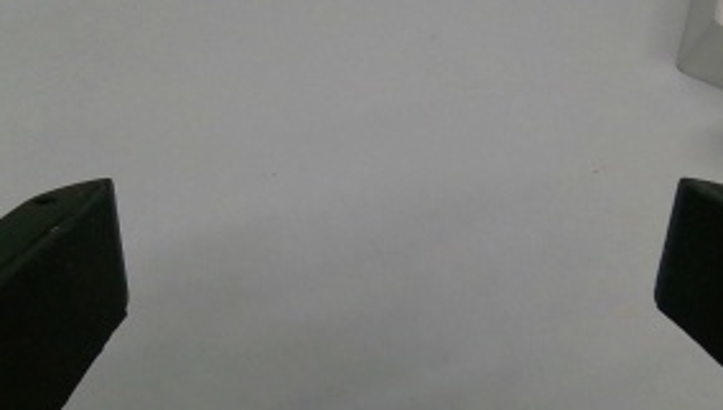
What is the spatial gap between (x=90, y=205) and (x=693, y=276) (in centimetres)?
9.5

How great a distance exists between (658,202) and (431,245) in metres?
0.080

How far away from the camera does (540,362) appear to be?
5.72 inches

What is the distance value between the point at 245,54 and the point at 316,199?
6.6 centimetres

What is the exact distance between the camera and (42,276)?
0.069 meters

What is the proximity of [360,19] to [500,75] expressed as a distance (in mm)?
58

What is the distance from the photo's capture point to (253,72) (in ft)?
0.624

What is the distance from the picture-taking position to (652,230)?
0.175m

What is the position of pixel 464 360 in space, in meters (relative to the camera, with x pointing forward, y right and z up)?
(0.143, 0.026, -0.040)

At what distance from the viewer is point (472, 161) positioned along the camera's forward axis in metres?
0.181

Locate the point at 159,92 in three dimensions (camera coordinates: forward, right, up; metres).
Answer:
(0.180, -0.067, 0.037)

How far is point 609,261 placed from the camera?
0.166 m

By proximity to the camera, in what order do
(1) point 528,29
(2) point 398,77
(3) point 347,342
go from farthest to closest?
(1) point 528,29
(2) point 398,77
(3) point 347,342

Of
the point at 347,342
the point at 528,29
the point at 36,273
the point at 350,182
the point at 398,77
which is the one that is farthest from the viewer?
the point at 528,29

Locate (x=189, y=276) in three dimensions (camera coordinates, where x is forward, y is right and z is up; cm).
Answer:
(14.6, -4.5, -1.9)

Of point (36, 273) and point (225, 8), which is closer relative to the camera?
point (36, 273)

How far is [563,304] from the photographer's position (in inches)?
6.13

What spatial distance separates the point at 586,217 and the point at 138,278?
0.133m

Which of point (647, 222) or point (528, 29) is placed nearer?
point (647, 222)

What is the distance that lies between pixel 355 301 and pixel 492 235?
1.87 inches

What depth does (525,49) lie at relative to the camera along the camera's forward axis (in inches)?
8.54

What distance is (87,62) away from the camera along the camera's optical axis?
0.601 feet

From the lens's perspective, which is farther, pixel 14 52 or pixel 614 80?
pixel 614 80
